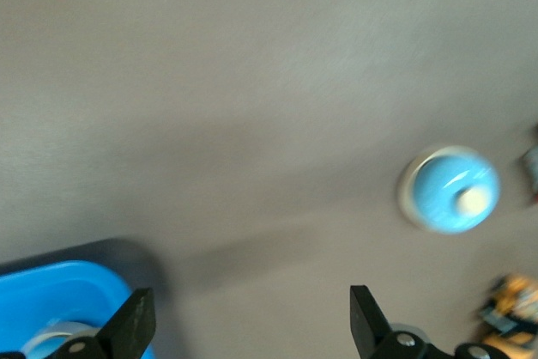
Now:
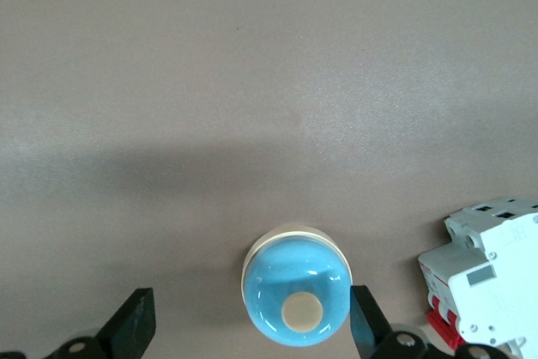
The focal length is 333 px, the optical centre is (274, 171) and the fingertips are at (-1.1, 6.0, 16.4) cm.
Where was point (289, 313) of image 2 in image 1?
[466, 204]
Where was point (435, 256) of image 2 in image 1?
out of view
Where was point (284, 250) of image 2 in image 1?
[445, 165]
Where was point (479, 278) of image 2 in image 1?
out of view
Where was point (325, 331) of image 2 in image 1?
[486, 212]
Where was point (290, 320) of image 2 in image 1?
[467, 209]
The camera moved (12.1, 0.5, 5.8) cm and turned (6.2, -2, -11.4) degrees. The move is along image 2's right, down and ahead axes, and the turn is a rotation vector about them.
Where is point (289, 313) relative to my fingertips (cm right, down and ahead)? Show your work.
Match in image 1: (466, 204)
Lens distortion: small
Without the rotation = (466, 204) rotated by (-6.2, 2, 11.4) degrees = (472, 282)
Shift in x = 472 - 289 = 183 px
Pixels from centre = 472 - 274 = 198 px
Depth = (focal length × move right - pixels from centre × move ahead) / shift = (333 × 12.1 - 198 × 5.8) / 183 = (4029.3 - 1148.4) / 183 = 2880.9 / 183 = 15.7 cm
Right of the camera = (x - centre x) × depth / focal length = (289 - 274) × 15.7 / 333 = 0.7 cm
Down from the camera = (y - centre y) × depth / focal length = (313 - 171) × 15.7 / 333 = 6.7 cm
From the fingertips = (right, down, depth) - fingertips = (0.7, 6.7, 15.7) - (-1.1, 6.0, 16.4) = (1.8, 0.7, -0.7) cm
Between the fingers? yes
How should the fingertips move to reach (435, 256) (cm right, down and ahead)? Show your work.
Match in image 1: out of view, so can't triangulate
Estimated depth ≈ 18.9 cm
Right of the camera = (x - centre x) × depth / focal length = (435 - 274) × 18.9 / 333 = 9.1 cm
Down from the camera = (y - centre y) × depth / focal length = (256 - 171) × 18.9 / 333 = 4.8 cm
From the fingertips = (right, down, depth) - fingertips = (9.1, 4.8, 18.9) - (-1.1, 6.0, 16.4) = (10.2, -1.2, 2.5) cm
Between the fingers? no
